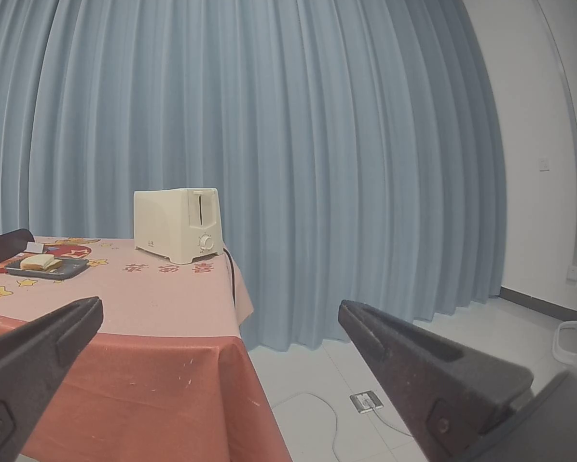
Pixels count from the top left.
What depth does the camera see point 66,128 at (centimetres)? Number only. 94.0
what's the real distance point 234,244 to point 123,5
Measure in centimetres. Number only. 160.1
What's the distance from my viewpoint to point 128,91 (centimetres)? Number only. 99.2
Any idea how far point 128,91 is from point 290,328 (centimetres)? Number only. 156.2
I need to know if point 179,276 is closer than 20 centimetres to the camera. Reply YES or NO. NO
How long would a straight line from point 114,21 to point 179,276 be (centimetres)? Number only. 158.9
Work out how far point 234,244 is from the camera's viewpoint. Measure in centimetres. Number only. 127.5
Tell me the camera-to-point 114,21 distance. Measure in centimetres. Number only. 90.2
